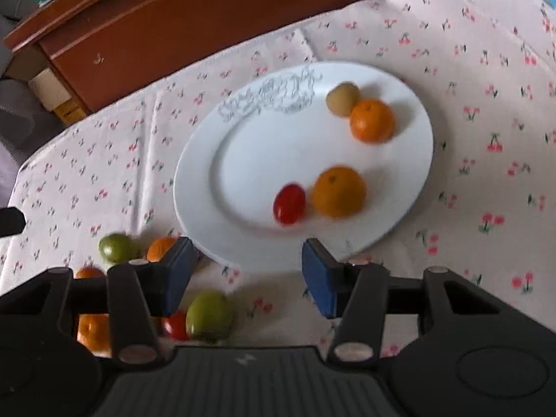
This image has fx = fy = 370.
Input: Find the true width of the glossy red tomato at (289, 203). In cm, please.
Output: 2.1 cm
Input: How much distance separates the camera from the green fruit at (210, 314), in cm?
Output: 20.1 cm
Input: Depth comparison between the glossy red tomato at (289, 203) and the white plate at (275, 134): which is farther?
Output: the white plate
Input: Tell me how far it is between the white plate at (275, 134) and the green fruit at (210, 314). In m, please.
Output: 0.161 m
